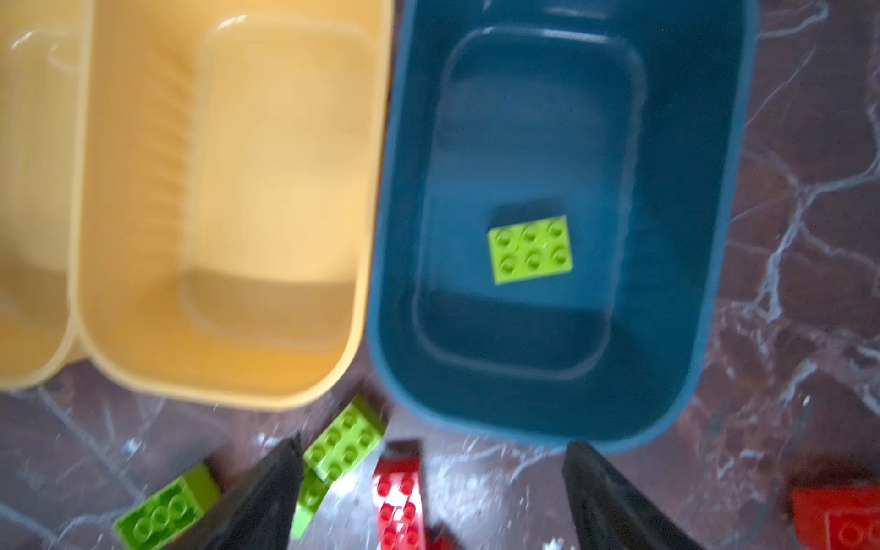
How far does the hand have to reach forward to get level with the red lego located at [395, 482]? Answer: 69 millimeters
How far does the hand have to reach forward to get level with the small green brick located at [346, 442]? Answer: 82 millimeters
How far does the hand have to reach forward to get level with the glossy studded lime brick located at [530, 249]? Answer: 118 millimeters
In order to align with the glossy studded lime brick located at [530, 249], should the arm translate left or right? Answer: Right
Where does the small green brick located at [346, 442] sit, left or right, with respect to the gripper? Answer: Left
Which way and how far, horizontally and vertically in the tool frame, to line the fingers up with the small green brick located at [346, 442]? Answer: 54 millimeters left, 103 millimeters down
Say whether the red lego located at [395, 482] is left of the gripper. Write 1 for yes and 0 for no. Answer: 1
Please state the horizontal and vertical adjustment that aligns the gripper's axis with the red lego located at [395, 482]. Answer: 21 millimeters left, 126 millimeters down
